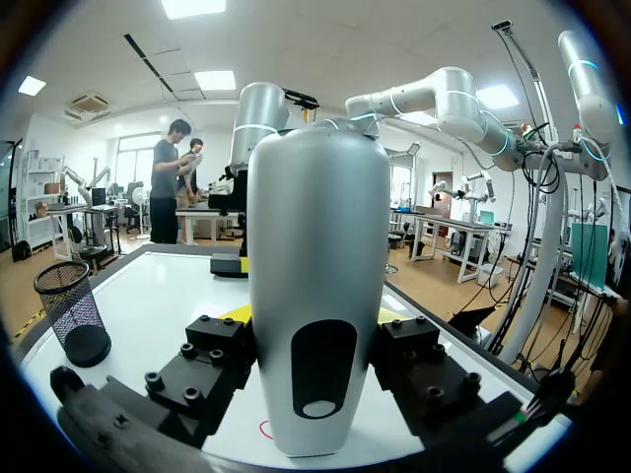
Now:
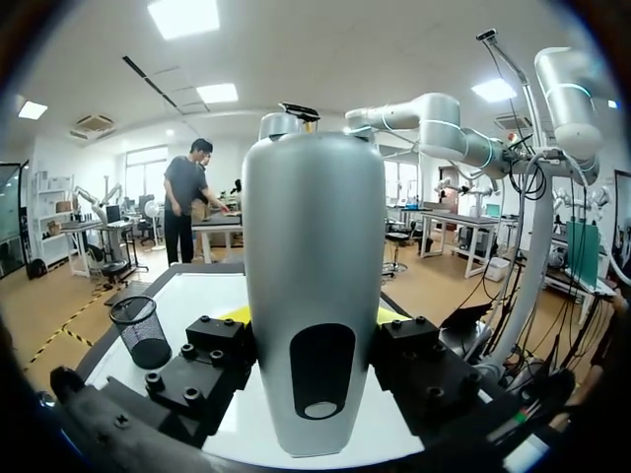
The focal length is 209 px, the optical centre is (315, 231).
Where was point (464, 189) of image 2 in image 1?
[460, 194]
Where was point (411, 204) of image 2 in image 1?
[404, 206]
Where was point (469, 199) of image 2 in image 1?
[462, 205]
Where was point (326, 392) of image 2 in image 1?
on the gripper
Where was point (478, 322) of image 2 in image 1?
[478, 327]
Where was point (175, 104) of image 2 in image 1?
[171, 89]
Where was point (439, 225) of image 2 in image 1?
[430, 230]
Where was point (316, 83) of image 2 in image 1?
[317, 76]
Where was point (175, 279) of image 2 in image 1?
[142, 257]
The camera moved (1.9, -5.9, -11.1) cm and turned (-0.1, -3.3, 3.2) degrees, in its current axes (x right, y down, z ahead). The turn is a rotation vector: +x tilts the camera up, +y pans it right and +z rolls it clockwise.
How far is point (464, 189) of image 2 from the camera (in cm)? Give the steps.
Same point in image 1: (460, 194)
Lens distortion: too large to triangulate
Estimated depth ~ 255.8 cm
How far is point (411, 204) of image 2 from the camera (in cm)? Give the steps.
Same point in image 1: (404, 206)
Lens distortion: too large to triangulate
Estimated depth ~ 411.6 cm
